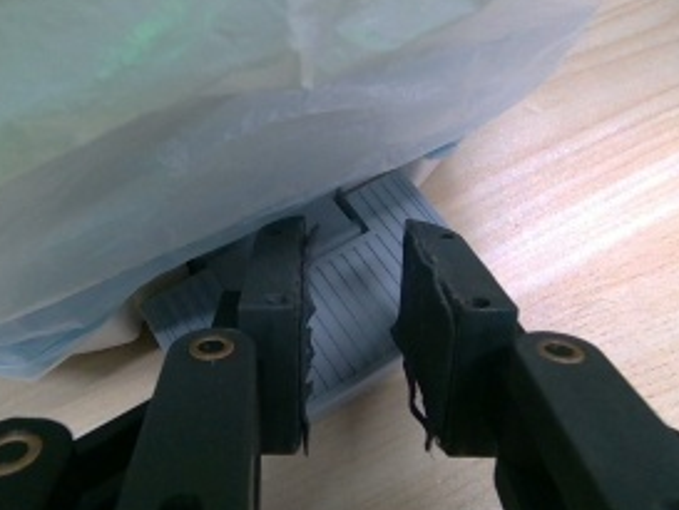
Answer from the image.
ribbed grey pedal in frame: yes
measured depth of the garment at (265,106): not visible
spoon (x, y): not in this picture
